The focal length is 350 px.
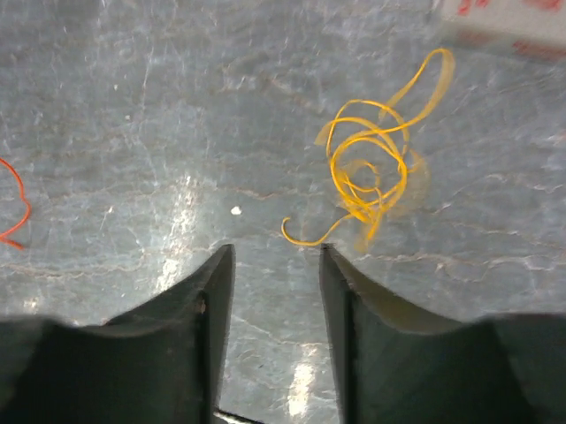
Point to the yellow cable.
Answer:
(358, 208)

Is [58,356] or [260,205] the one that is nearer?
[58,356]

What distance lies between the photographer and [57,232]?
0.883 feet

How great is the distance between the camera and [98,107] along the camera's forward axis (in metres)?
0.269

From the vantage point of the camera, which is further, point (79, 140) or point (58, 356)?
point (79, 140)

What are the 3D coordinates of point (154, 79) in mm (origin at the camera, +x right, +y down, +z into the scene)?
(-99, -103, 267)

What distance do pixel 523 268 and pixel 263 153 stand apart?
0.691ft

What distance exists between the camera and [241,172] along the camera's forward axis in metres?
0.263

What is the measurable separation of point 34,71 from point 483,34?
337 millimetres

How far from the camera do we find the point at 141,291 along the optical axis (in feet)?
0.871

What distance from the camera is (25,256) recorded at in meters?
0.270

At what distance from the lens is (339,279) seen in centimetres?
10.8

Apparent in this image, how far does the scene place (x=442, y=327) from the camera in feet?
0.217

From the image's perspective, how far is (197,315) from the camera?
8.6 cm

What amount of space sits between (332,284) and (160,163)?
0.630 ft

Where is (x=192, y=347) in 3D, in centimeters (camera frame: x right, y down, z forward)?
(-2.1, 3.2, 8.1)

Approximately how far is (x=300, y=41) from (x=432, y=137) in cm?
12.4
